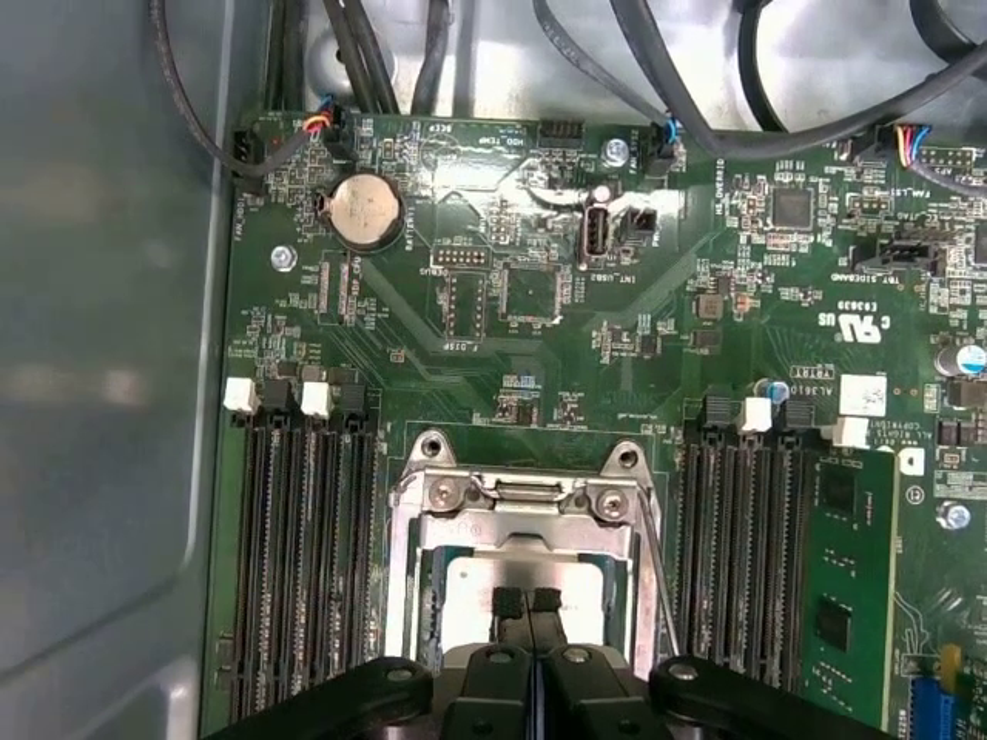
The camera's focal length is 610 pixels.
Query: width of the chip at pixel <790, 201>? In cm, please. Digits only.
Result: 1.1
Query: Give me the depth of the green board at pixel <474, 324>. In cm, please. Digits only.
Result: 17.6
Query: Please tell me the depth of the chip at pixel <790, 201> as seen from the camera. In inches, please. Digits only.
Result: 6.9
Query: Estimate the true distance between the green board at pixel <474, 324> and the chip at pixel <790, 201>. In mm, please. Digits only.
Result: 98
